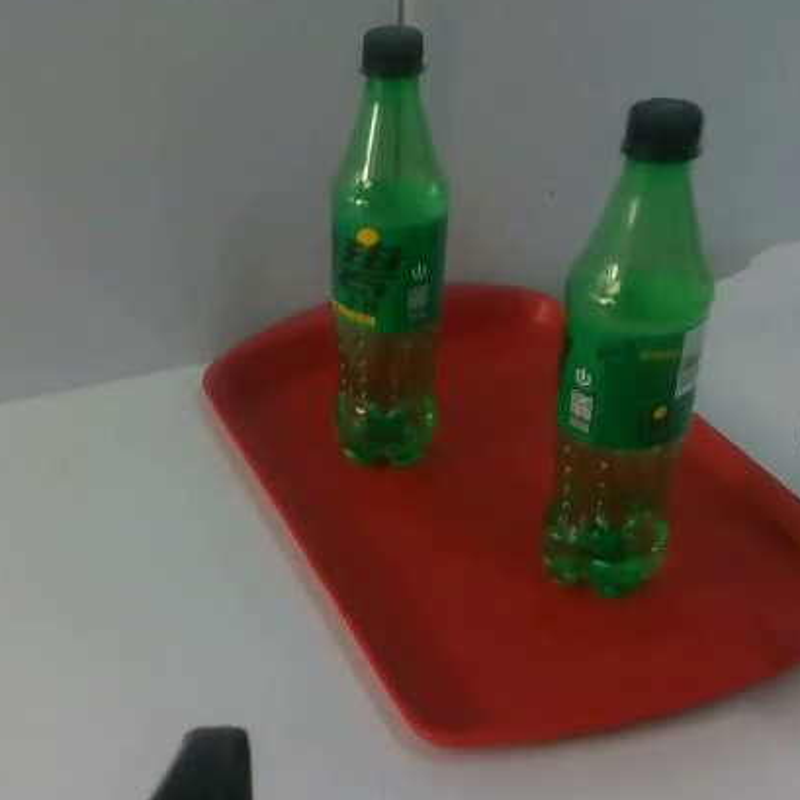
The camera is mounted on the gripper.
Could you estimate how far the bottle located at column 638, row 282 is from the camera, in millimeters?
Close to 497 millimeters.
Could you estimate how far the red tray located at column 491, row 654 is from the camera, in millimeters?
Close to 566 millimeters.
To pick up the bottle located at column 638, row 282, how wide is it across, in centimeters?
5.6 centimeters, roughly.
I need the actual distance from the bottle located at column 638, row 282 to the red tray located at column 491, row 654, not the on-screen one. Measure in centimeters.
I get 18.4 centimeters.
